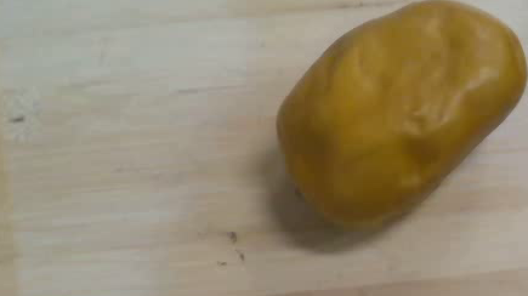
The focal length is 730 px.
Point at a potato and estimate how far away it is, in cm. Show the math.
Location: (401, 106)
Opposite edges: (302, 197), (487, 13)
Size in the image = sqrt((487 - 302)^2 + (197 - 13)^2) = 261 px
Physical size: about 8.7 cm
Distance = focal length * physical size / size in the image = 730 * 8.7 / 261 = 24.3 cm
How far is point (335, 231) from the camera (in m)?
0.271
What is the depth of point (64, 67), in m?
0.291
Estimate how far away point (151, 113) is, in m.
0.285
